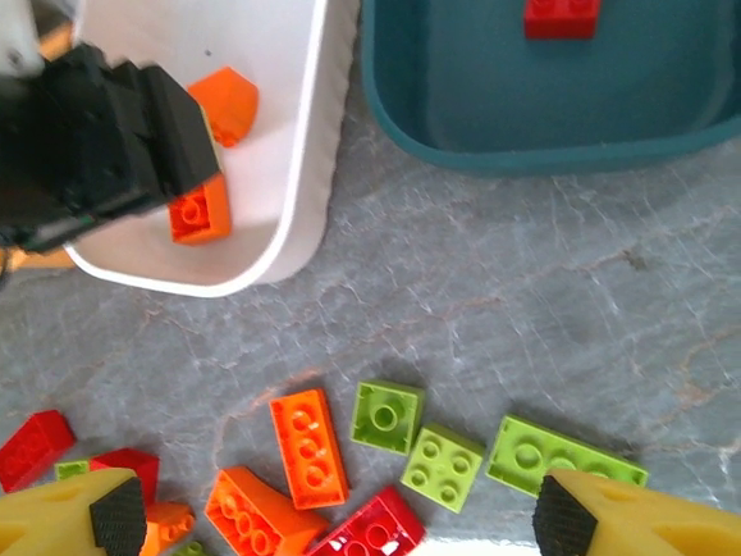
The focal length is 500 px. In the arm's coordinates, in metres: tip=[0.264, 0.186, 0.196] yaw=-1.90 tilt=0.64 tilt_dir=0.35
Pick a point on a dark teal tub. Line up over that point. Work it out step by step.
Dark teal tub: at (472, 96)
Spot straight below the gripper: (486, 382)
Error right in the image ≈ -0.005 m
Error up in the image ≈ 0.150 m
Image right, in the arm's axes = (cos(yaw), sin(yaw)) = (cos(-1.90), sin(-1.90)) = (-0.323, -0.946)
Image up, in the arm's axes = (-sin(yaw), cos(yaw)) = (0.946, -0.323)
Move = error right * image right + error up * image up = -0.005 * (-0.323, -0.946) + 0.150 * (0.946, -0.323) = (0.144, -0.044) m
New position = tip + move = (0.264, 0.186) + (0.144, -0.044) = (0.408, 0.142) m
Length of the move = sqrt(0.144^2 + (-0.044)^2) = 0.151 m
Lined up before the move (within 0.02 m)? 0.151 >= 0.02, so no
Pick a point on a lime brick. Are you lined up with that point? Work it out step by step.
Lime brick: at (443, 464)
Spot straight below the gripper: (486, 382)
Error right in the image ≈ -0.018 m
Error up in the image ≈ -0.039 m
Image right, in the arm's axes = (cos(yaw), sin(yaw)) = (cos(-1.90), sin(-1.90)) = (-0.323, -0.946)
Image up, in the arm's axes = (-sin(yaw), cos(yaw)) = (0.946, -0.323)
Move = error right * image right + error up * image up = -0.018 * (-0.323, -0.946) + (-0.039) * (0.946, -0.323) = (-0.031, 0.030) m
New position = tip + move = (0.264, 0.186) + (-0.031, 0.030) = (0.233, 0.216) m
Length of the move = sqrt((-0.031)^2 + 0.030^2) = 0.043 m
Lined up (within 0.02 m)? 0.043 >= 0.02, so no
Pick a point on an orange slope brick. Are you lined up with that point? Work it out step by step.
Orange slope brick: at (312, 461)
Spot straight below the gripper: (486, 382)
Error right in the image ≈ -0.095 m
Error up in the image ≈ -0.048 m
Image right, in the arm's axes = (cos(yaw), sin(yaw)) = (cos(-1.90), sin(-1.90)) = (-0.323, -0.946)
Image up, in the arm's axes = (-sin(yaw), cos(yaw)) = (0.946, -0.323)
Move = error right * image right + error up * image up = -0.095 * (-0.323, -0.946) + (-0.048) * (0.946, -0.323) = (-0.015, 0.105) m
New position = tip + move = (0.264, 0.186) + (-0.015, 0.105) = (0.249, 0.291) m
Length of the move = sqrt((-0.015)^2 + 0.105^2) = 0.106 m
Lined up (within 0.02 m)? 0.106 >= 0.02, so no
